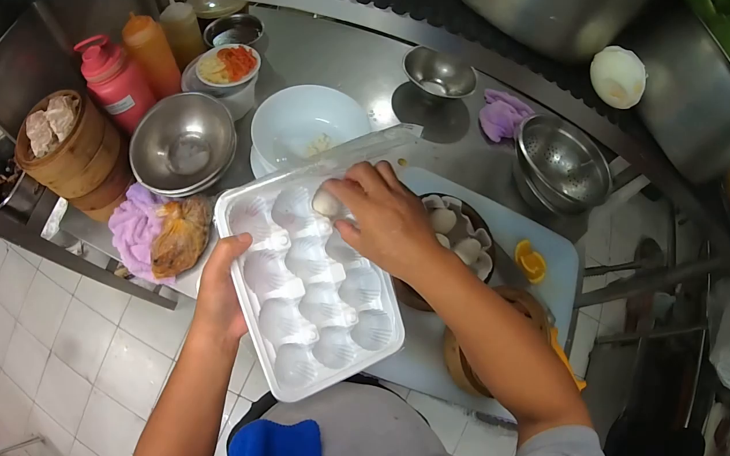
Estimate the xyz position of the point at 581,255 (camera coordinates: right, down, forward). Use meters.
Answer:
(0.447, 0.046, 0.628)

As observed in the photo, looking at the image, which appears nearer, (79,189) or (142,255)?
(79,189)

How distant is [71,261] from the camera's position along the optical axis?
572 mm

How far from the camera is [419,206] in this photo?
357 mm

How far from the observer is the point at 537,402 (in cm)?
28.4

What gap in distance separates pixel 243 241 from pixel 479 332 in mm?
233

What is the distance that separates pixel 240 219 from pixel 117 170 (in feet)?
0.885

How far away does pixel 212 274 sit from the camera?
0.298m

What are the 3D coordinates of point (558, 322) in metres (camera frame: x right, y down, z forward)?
(0.346, 0.153, 0.540)

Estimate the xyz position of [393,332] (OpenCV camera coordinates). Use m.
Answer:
(0.035, 0.122, 0.405)

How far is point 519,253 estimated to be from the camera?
22.53 inches

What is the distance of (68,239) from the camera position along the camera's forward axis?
29.42 inches

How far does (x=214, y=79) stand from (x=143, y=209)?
9.83 inches

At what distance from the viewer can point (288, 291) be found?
13.91 inches

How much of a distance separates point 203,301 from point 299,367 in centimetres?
13.6

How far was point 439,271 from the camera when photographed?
32.4cm

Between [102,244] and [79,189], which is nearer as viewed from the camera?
[79,189]

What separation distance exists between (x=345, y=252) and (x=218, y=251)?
0.160 m

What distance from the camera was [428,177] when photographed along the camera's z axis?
619 millimetres

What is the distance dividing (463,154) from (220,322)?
54.0 cm
